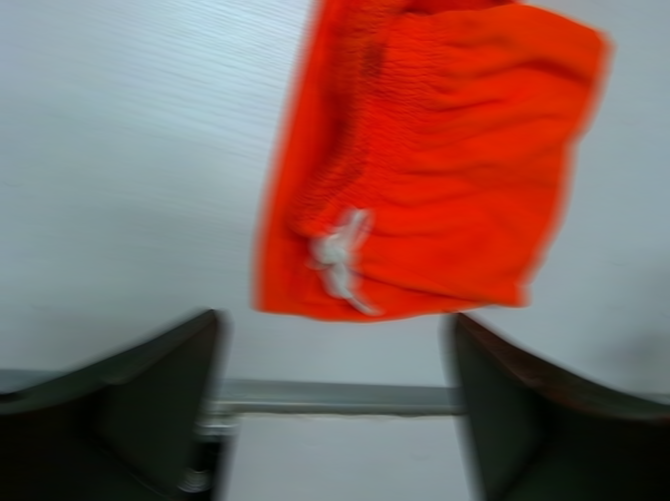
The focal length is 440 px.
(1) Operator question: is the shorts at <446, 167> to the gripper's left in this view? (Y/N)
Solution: N.
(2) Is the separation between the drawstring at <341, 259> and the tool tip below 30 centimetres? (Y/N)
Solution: Y.
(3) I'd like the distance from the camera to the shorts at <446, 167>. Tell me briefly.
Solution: The shorts at <446, 167> sits about 33.7 centimetres away.
